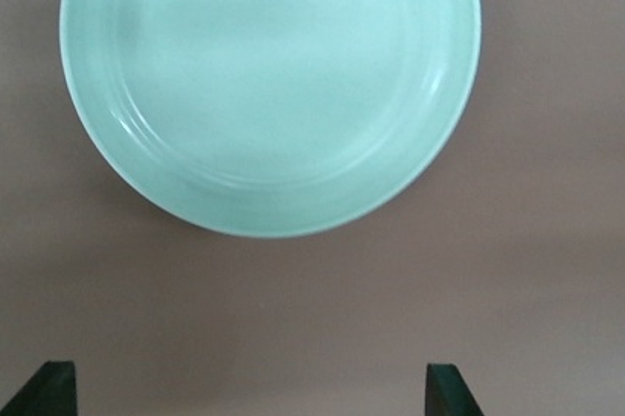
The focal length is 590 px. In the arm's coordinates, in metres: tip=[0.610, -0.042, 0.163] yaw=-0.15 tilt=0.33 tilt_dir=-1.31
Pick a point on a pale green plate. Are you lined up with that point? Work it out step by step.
Pale green plate: at (273, 25)
Spot straight below the gripper: (227, 155)
Gap right in the picture ≈ 0.027 m
Gap up in the picture ≈ 0.066 m
Picture right, in the arm's axes = (cos(yaw), sin(yaw)) = (cos(-0.15), sin(-0.15)) = (0.989, -0.149)
Picture up, in the arm's axes = (-sin(yaw), cos(yaw)) = (0.149, 0.989)
Move = gap right · picture right + gap up · picture up = 0.027 · (0.989, -0.149) + 0.066 · (0.149, 0.989) = (0.037, 0.061) m
New position = tip + move = (0.610, -0.042) + (0.037, 0.061) = (0.647, 0.019) m
Length of the move = √(0.037² + 0.061²) = 0.071 m
Lined up (within 0.02 m)? 0.071 ≥ 0.02, so no
